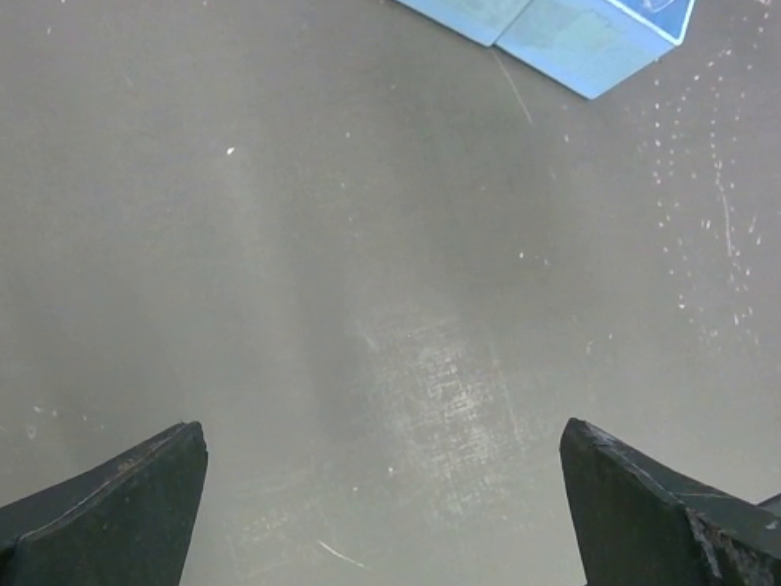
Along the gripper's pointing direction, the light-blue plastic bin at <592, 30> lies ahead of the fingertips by 25.1 centimetres.
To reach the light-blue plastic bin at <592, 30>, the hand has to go right.
